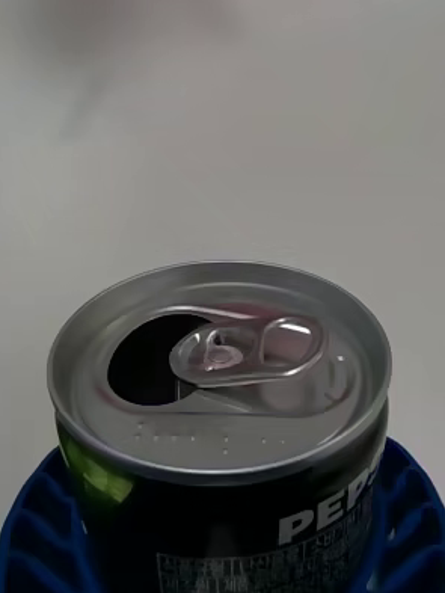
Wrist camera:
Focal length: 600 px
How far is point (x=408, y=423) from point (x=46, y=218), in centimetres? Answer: 23.2
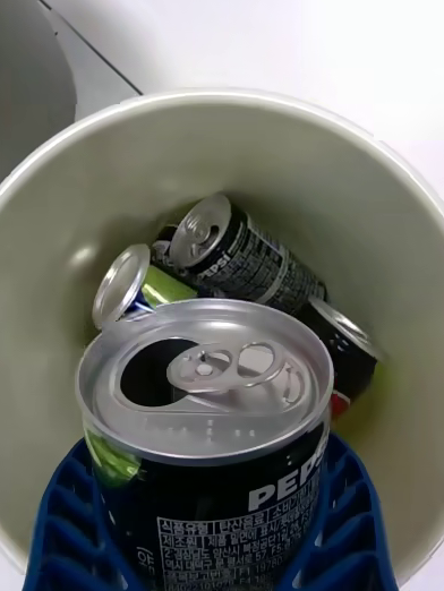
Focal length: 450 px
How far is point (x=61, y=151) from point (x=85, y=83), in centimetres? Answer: 26.5
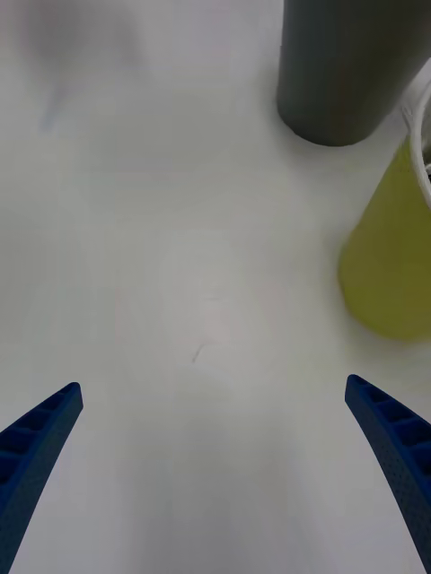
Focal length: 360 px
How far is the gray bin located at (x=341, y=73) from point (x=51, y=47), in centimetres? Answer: 43.7
